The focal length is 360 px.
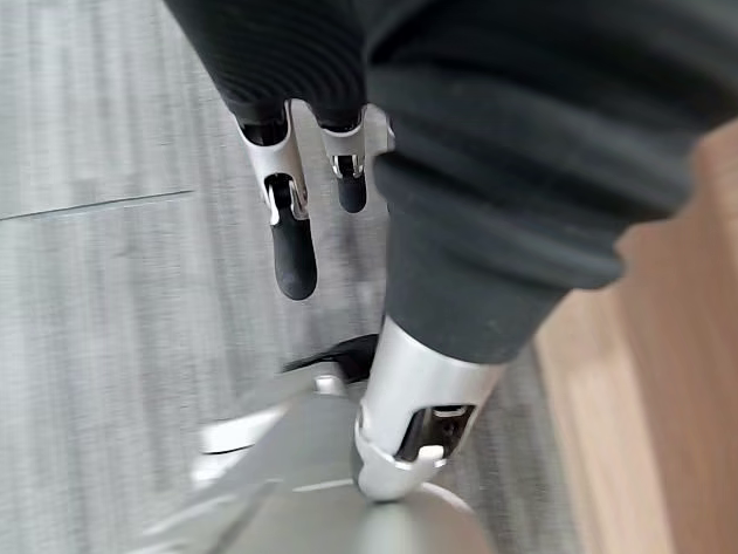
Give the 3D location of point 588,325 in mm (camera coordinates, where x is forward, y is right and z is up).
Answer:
(547, 332, -73)

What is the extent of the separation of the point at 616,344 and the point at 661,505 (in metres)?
0.232

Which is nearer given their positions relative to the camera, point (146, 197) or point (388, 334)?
point (388, 334)

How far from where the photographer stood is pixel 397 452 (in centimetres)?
8.0

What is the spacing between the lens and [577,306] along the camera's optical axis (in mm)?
551

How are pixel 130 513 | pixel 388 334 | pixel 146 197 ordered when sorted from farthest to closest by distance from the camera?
pixel 146 197, pixel 130 513, pixel 388 334

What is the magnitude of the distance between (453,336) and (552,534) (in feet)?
2.204

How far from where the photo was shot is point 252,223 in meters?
0.595

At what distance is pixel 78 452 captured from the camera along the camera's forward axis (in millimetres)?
518

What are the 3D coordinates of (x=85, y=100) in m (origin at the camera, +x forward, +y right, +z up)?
(0.611, -0.449, 0.280)

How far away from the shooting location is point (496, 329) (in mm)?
63

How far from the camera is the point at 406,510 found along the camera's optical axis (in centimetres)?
10.0

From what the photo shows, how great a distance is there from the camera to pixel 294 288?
15.9cm

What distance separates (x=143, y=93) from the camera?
61.9cm

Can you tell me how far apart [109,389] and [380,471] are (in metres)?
0.602

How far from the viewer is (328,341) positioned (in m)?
0.571

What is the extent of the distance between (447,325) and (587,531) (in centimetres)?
68.1

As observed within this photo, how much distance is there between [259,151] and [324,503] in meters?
0.125

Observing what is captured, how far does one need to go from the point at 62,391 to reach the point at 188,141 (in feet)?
1.378

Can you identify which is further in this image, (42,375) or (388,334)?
(42,375)

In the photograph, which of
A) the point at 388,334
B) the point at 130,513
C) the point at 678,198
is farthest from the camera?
the point at 130,513

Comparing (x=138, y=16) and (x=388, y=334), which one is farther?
(x=138, y=16)

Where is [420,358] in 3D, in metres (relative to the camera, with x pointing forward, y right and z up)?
(0.070, 0.010, -0.016)
